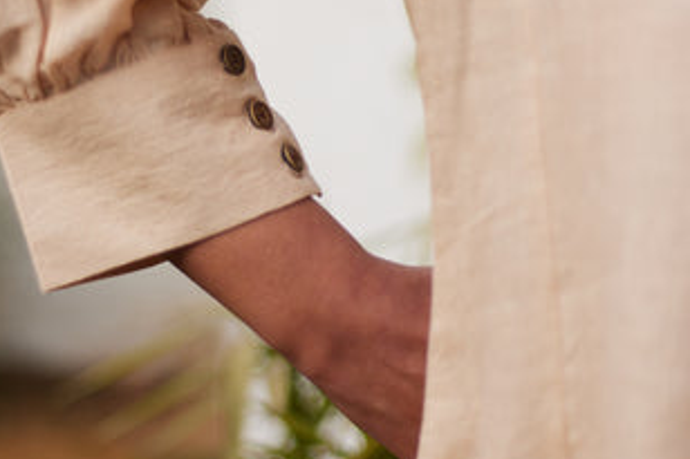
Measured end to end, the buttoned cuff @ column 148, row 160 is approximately 126 millimeters.
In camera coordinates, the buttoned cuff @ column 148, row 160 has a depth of 1019 millimeters.
